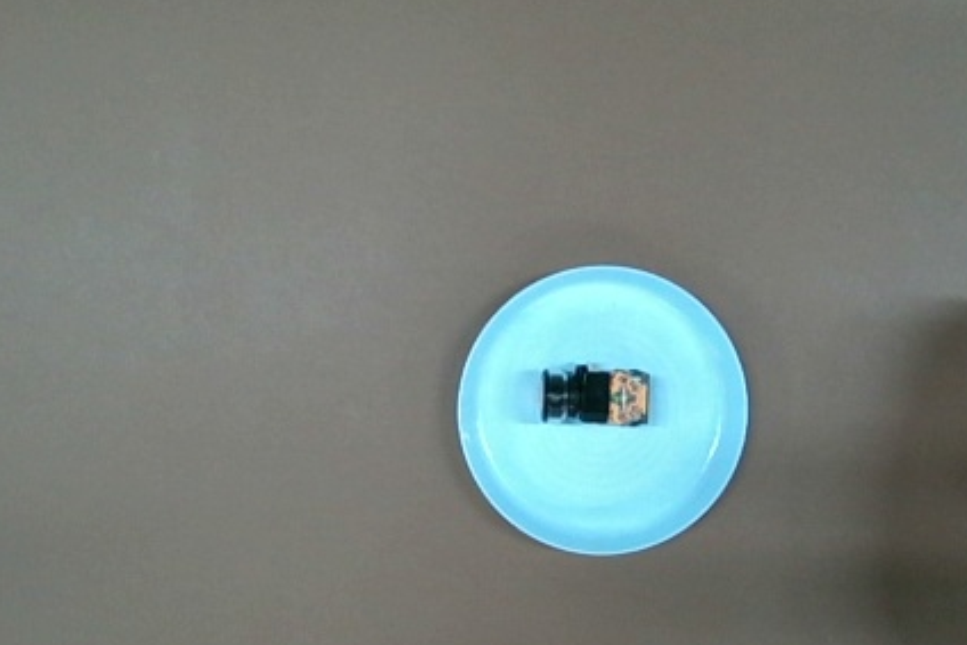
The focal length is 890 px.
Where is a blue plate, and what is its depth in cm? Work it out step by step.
Position in the image: (584, 488)
Endpoints: (459, 411), (746, 411)
Size in pixels = 746 - 459 = 287 px
True size: about 18.6 cm
Distance from the camera = focal length * true size / size in pixels = 890 * 18.6 / 287 = 57.7 cm
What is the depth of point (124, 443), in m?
0.579
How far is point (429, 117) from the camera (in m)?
0.574
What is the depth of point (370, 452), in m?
0.583
